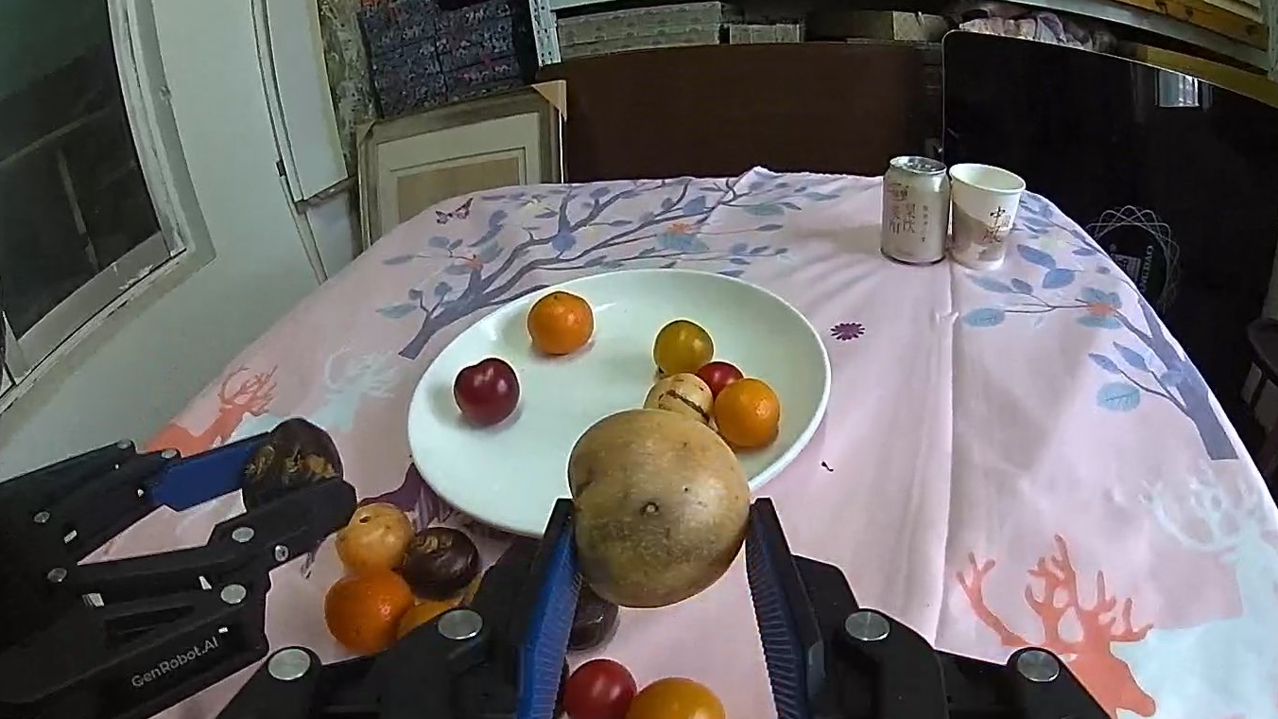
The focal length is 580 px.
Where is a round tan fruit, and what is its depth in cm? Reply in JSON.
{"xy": [660, 490], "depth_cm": 10.7}
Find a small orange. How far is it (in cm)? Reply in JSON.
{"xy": [560, 324], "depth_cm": 39.9}
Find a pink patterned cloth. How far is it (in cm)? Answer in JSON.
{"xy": [1017, 468], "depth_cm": 27.8}
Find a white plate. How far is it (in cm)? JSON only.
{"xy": [508, 473], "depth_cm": 32.4}
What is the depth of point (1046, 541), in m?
0.238
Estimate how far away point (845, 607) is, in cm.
8.2
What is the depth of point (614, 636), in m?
0.240
